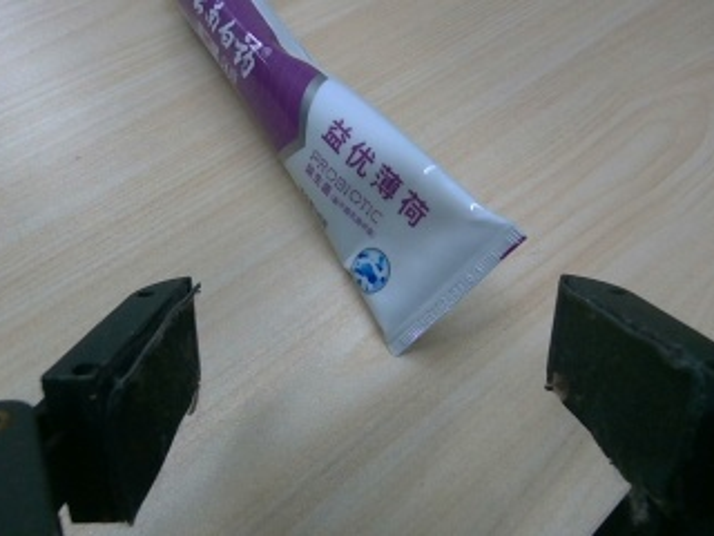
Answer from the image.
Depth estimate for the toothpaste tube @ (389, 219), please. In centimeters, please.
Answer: 13.2
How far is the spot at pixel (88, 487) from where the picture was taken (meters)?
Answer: 0.063
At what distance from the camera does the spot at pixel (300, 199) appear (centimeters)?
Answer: 16.0
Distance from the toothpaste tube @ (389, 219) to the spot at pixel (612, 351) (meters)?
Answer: 0.068
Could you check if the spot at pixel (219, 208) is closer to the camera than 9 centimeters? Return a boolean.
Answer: False
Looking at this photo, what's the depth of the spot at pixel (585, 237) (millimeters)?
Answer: 158
